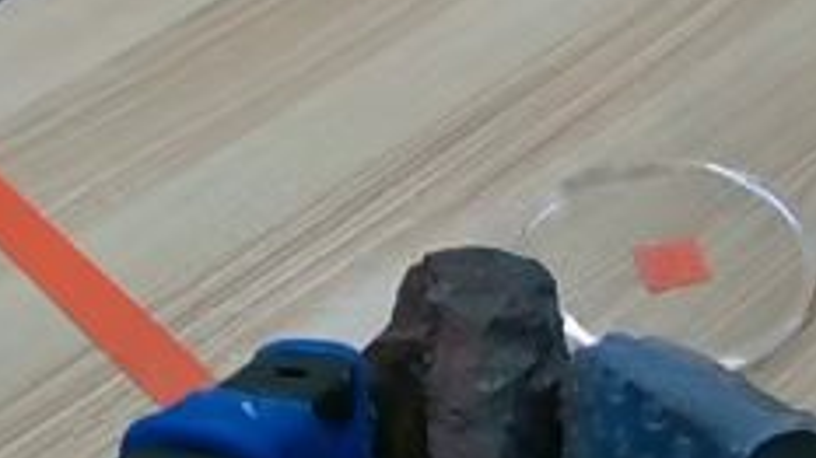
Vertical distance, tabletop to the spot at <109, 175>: 0.000 m
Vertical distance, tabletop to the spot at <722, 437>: 0.226 m
